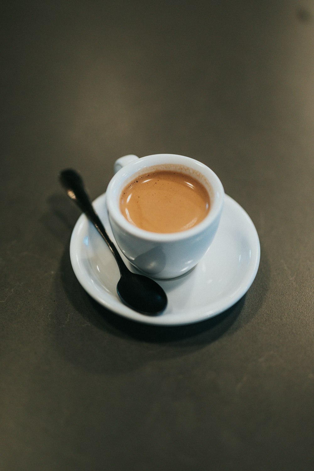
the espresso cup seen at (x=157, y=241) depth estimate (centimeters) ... 26
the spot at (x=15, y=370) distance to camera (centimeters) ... 28
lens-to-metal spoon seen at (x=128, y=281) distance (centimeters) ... 29
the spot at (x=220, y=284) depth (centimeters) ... 30
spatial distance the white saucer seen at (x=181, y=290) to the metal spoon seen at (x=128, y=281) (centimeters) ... 3
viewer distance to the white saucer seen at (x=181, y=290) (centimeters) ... 30
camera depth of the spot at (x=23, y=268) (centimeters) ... 32
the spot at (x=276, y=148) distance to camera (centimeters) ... 41
